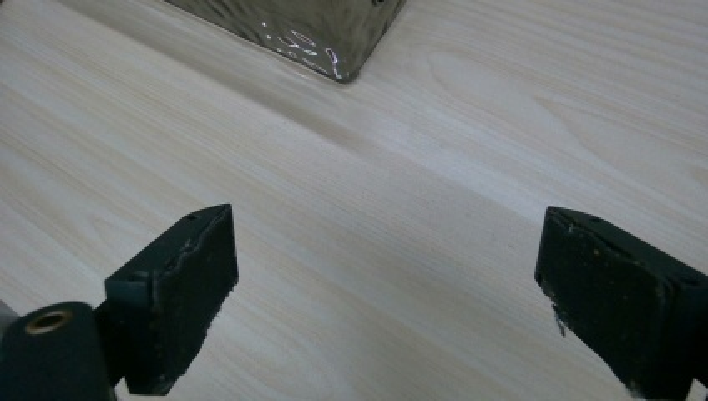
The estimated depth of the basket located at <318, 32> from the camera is 197 millimeters.
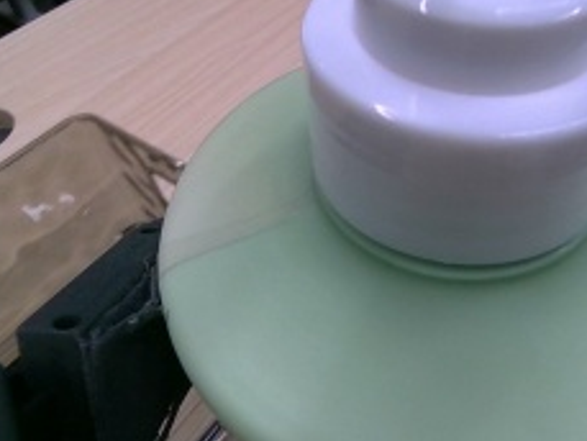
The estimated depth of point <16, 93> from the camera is 420 millimeters.
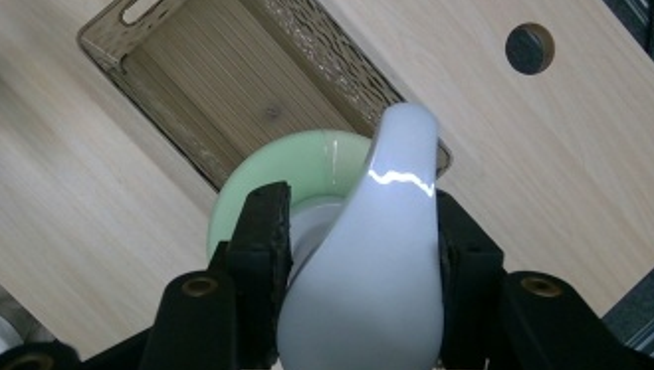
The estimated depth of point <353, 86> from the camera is 402 millimeters.
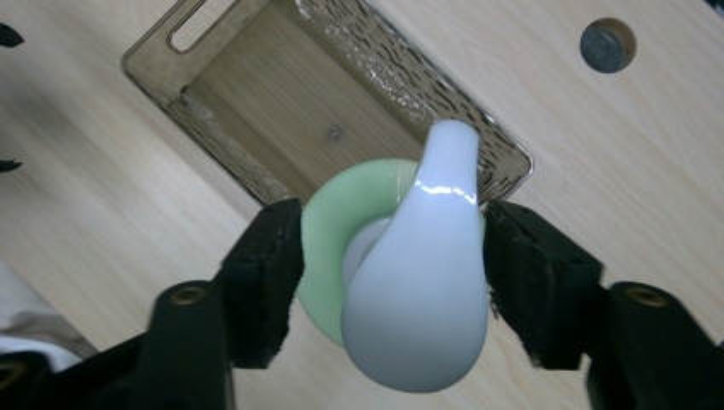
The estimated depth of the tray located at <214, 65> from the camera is 333 millimeters.
